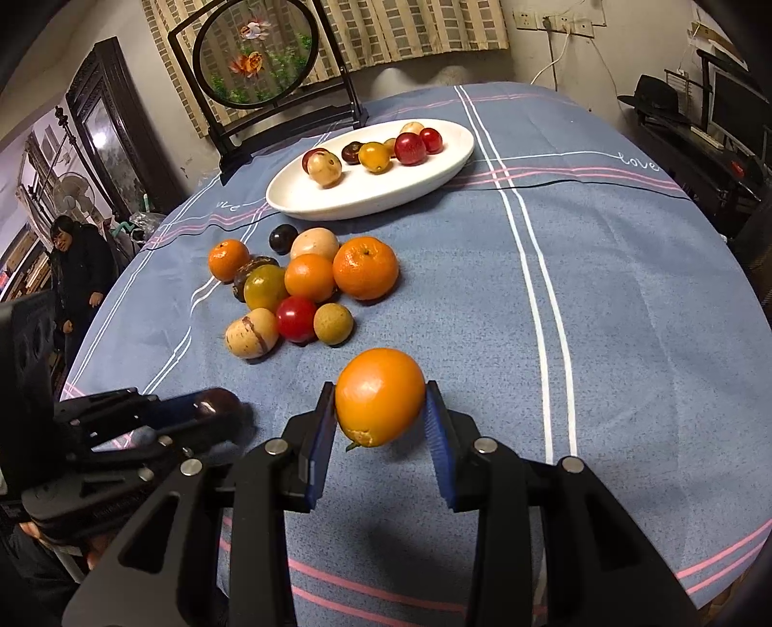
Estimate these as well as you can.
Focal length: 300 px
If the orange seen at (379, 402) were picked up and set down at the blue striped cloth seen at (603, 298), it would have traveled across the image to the right.
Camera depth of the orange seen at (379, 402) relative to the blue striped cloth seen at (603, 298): closer.
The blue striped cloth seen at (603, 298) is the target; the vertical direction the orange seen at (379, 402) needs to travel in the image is up.
